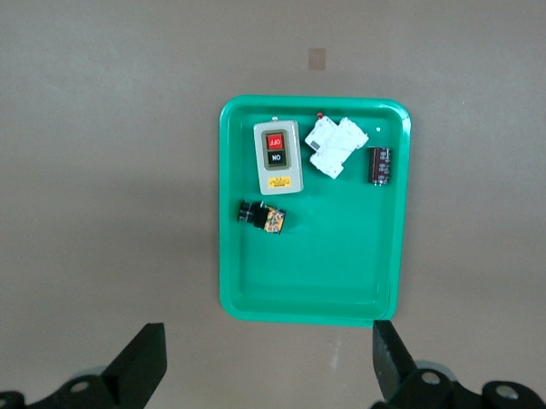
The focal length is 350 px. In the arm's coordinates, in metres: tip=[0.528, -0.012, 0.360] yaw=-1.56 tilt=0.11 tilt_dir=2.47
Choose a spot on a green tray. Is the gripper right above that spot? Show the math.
Green tray: pixel (329, 270)
Going straight down, the gripper lands at: (302, 195)
Offset right in the picture ≈ 0.040 m
Offset up in the picture ≈ -0.115 m
Picture right, in the arm's axes = (cos(yaw), sin(yaw)) = (cos(-1.56), sin(-1.56)) = (0.011, -1.000)
Picture up, in the arm's axes = (-sin(yaw), cos(yaw)) = (1.000, 0.011)
Move = offset right × picture right + offset up × picture up = 0.040 × (0.011, -1.000) + (-0.115) × (1.000, 0.011) = (-0.115, -0.041) m
Goal = tip + move = (0.528, -0.012) + (-0.115, -0.041) = (0.413, -0.053) m
Distance to move = √((-0.115)² + (-0.041)²) = 0.122 m
Lined up (within 0.02 m)? 0.122 ≥ 0.02, so no
